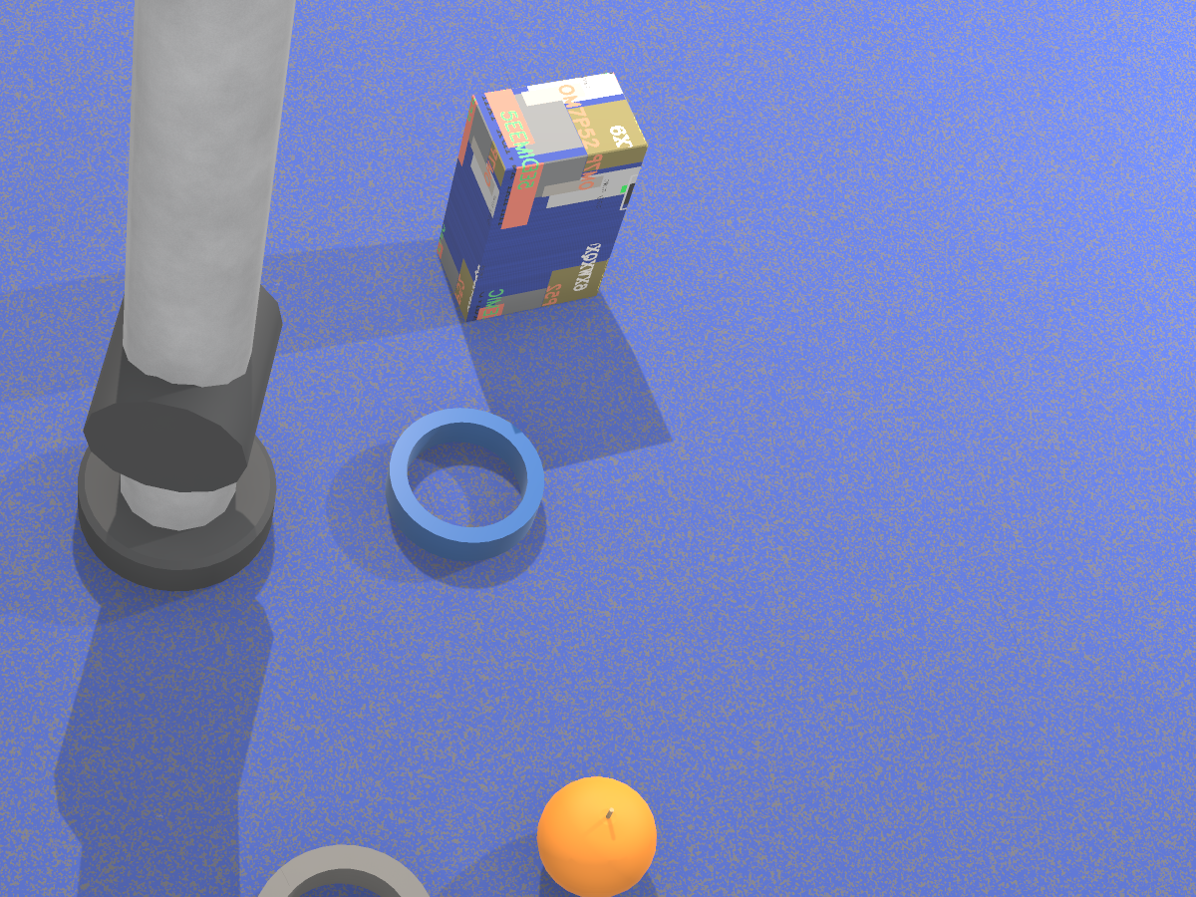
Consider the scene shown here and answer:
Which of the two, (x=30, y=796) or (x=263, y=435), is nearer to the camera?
(x=30, y=796)

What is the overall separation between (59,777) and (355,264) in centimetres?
40.6

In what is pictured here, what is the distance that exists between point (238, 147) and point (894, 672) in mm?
585

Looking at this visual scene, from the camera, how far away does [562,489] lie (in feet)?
4.502

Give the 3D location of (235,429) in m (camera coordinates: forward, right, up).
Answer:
(1.145, -0.193, 0.010)

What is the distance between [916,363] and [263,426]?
45.2 centimetres

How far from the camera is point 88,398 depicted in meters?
1.338

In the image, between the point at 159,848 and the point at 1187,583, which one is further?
the point at 1187,583

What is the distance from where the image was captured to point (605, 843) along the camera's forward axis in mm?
1187

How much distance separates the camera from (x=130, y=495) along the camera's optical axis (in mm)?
1254

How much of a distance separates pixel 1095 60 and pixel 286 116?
0.637m

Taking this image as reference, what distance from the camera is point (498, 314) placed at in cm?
143.1

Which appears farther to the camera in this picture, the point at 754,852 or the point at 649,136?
the point at 649,136

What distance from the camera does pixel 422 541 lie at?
1.323 meters

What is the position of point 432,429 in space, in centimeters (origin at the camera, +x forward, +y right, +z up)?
(134.8, -10.4, 1.2)

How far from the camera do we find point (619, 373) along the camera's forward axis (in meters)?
1.428

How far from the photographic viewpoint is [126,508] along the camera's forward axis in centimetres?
126.4
